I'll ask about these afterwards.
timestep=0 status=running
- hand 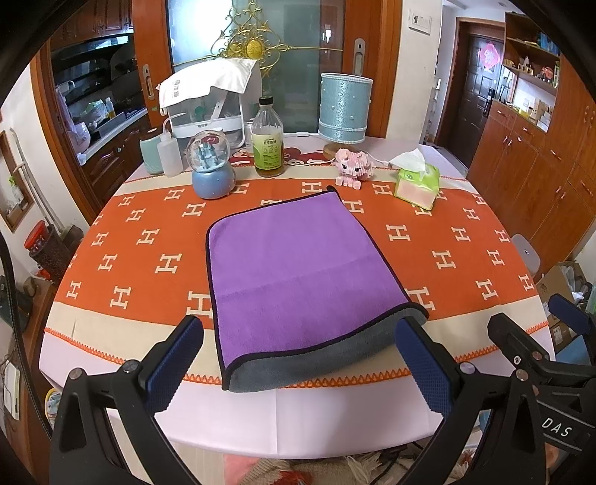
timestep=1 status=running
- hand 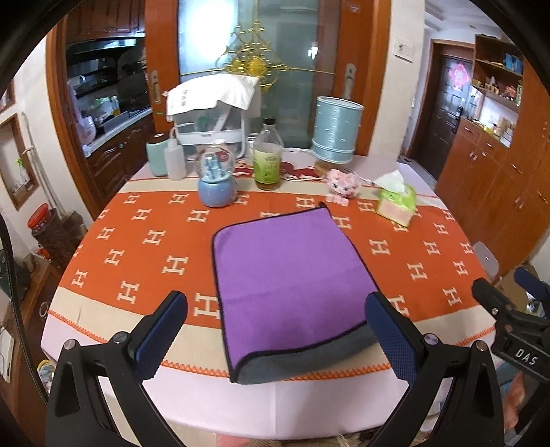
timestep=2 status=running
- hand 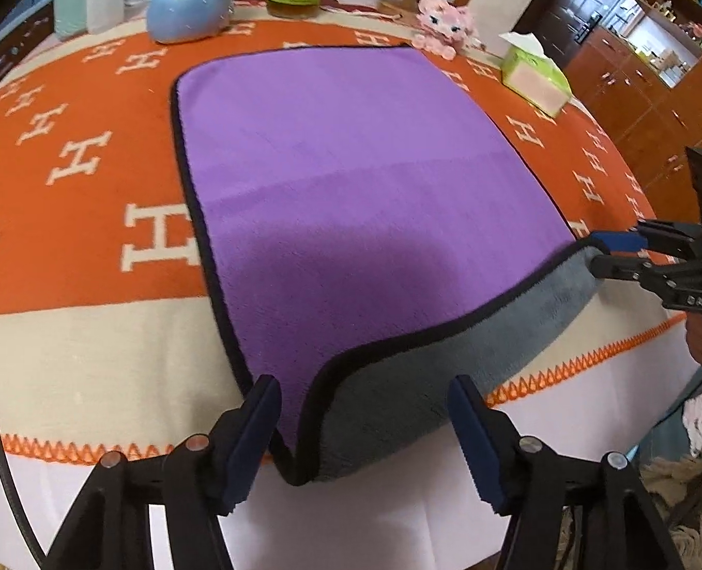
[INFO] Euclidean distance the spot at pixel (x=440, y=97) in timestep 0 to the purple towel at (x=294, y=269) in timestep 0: 336.8 centimetres.
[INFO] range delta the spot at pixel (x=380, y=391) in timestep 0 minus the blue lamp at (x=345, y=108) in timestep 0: -23.2 centimetres.
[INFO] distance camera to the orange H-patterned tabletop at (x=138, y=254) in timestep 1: 40.0 centimetres.
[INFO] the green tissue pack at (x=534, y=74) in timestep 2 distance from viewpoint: 32.4 centimetres.
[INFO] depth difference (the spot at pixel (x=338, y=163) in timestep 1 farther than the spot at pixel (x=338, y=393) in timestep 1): 34.7 centimetres.
